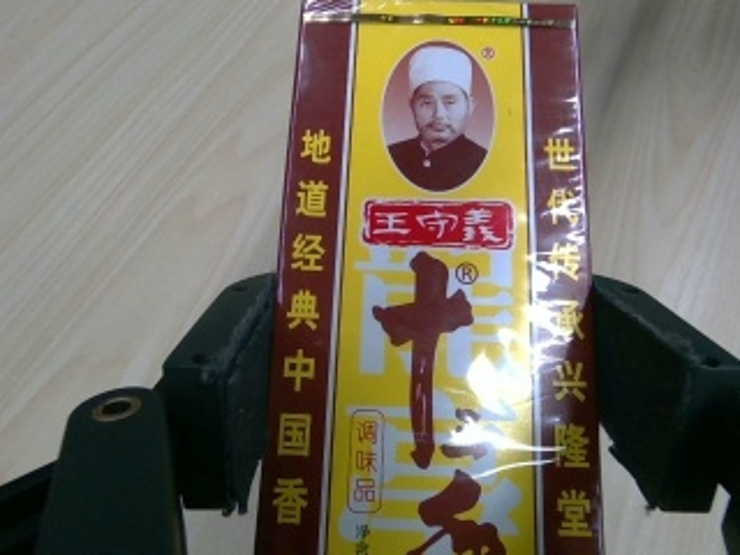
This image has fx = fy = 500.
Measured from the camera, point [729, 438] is 63 mm away.
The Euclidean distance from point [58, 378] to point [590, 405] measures 190 mm.
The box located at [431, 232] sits 84 mm from the camera.
